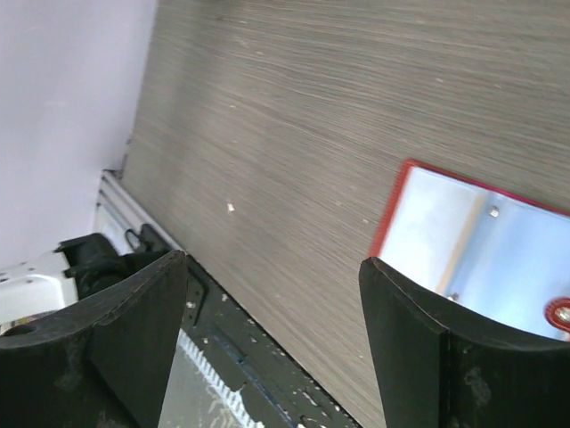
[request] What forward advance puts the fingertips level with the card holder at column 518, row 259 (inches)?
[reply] 2.3in forward.
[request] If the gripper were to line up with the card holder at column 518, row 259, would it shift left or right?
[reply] I'd say right.
